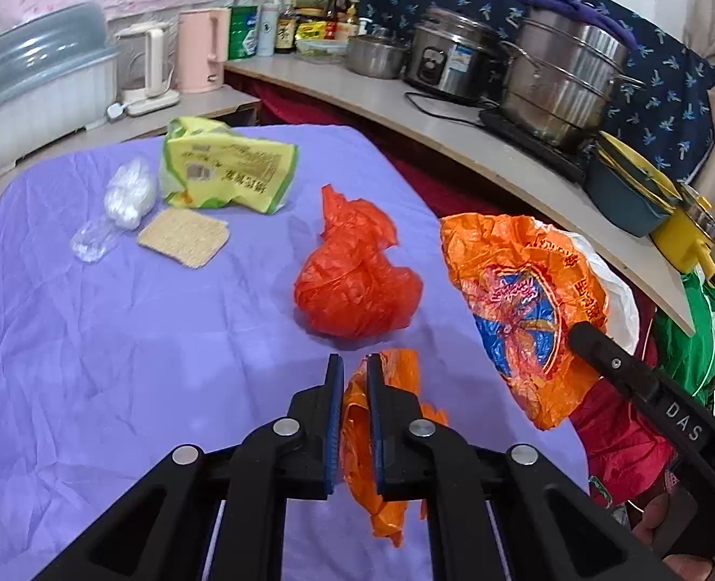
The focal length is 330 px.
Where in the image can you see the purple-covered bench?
[85,358]

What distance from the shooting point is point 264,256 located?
1.055 feet

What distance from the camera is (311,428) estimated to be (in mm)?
80

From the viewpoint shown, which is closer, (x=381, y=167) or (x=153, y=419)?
(x=153, y=419)

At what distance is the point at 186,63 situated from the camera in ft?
2.06

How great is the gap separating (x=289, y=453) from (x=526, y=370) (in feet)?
0.44

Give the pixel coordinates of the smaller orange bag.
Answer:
(357, 439)

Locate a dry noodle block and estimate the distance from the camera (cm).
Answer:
(184, 237), 30.3 cm

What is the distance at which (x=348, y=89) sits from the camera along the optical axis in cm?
67.3

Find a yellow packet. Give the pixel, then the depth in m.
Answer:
(230, 175), 0.327 m

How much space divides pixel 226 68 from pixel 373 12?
2.187 feet

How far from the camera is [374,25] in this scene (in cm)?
100.5

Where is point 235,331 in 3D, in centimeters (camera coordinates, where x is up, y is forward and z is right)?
(-3.4, 25.8, -10.0)

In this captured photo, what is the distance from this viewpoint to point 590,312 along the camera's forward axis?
0.16m

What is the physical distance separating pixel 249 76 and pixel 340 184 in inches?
22.66

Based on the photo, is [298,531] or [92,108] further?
[92,108]

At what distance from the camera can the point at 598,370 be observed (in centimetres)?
14.0

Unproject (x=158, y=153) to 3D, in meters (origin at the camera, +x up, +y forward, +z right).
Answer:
(0.208, 0.411, -0.306)

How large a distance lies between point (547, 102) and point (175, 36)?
0.93m

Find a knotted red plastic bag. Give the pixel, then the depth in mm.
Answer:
(354, 283), 244 mm

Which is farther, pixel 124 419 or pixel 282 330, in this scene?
pixel 282 330

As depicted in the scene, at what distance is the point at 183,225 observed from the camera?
31.2cm
